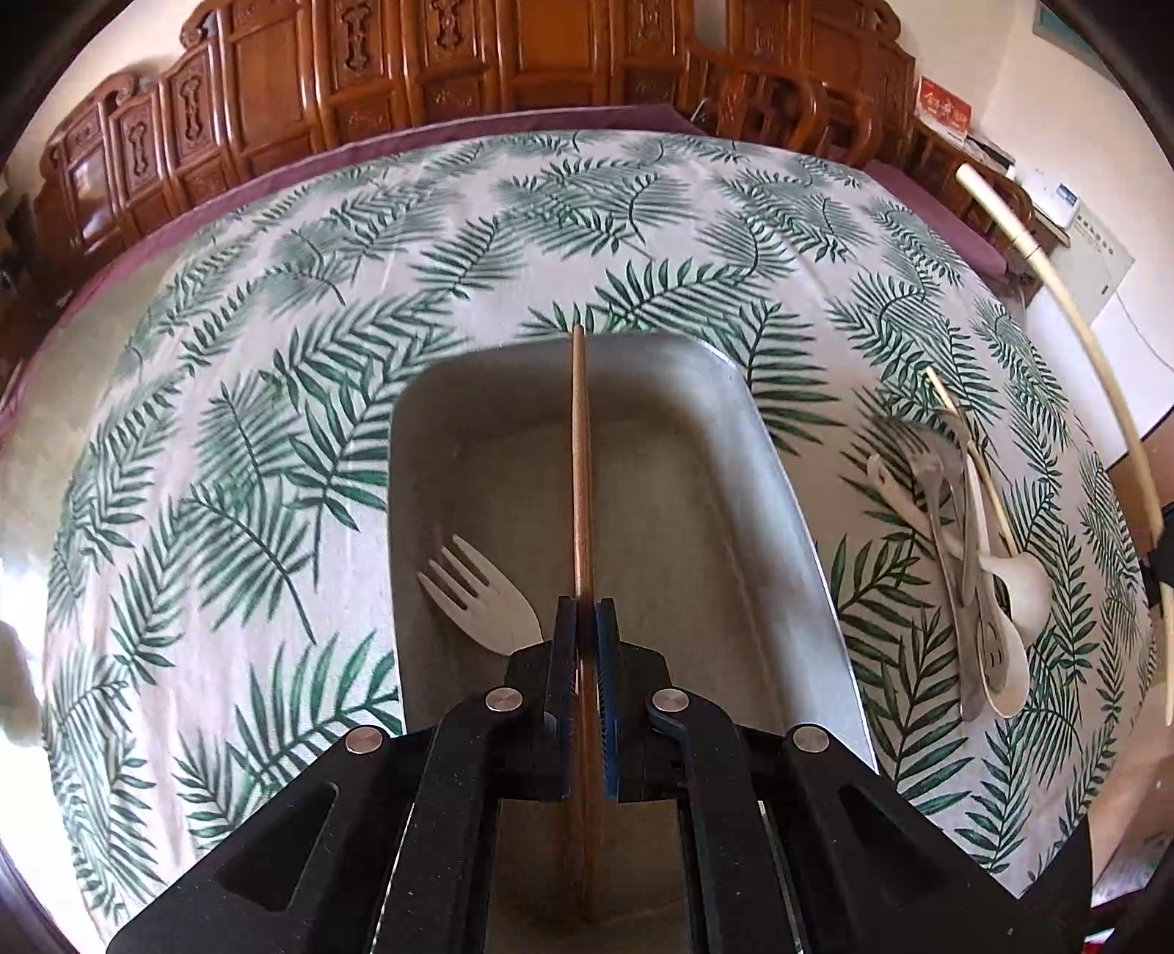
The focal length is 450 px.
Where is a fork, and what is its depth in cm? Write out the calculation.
Location: (491, 607)
Edges: (460, 627), (507, 577)
Apparent size = √((507 - 460)² + (627 - 577)²) = 69 px
Real size ≈ 2.4 cm
Depth = focal length · real size / apparent size = 450 · 2.4 / 69 = 15.7 cm
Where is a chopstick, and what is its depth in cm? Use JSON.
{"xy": [585, 862], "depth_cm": 12.0}
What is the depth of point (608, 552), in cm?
17.5
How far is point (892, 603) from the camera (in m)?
0.170
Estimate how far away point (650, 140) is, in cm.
40.2
